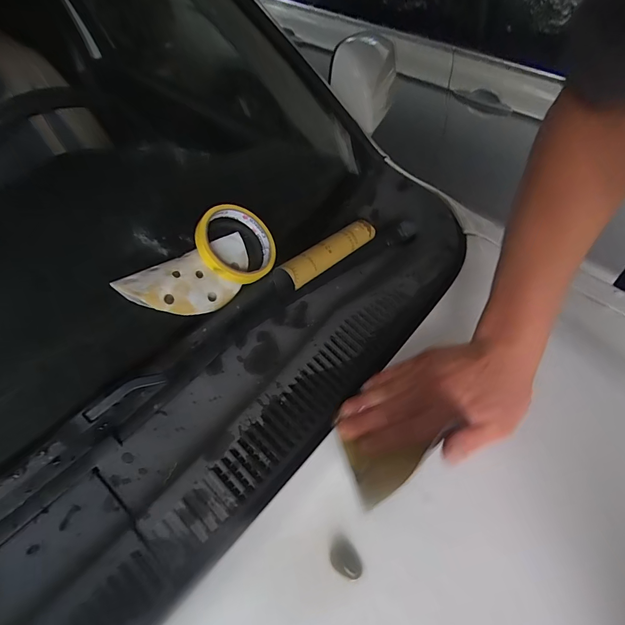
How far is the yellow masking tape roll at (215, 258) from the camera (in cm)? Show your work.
Edge pixels: (195, 244), (275, 244)
Real size ≈ 8.9 cm
Size in the image = 275 − 195 = 80 px
Focal length ≈ 380 px
Distance from the camera = focal length × real size / size in the image = 380 × 8.9 / 80 = 42.3 cm
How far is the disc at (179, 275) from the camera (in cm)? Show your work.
Edge pixels: (118, 293), (243, 242)
Real size ≈ 14.1 cm
Size in the image = √((243 − 118)² + (293 − 242)²) = 135 px
Distance from the camera = focal length × real size / size in the image = 380 × 14.1 / 135 = 39.7 cm
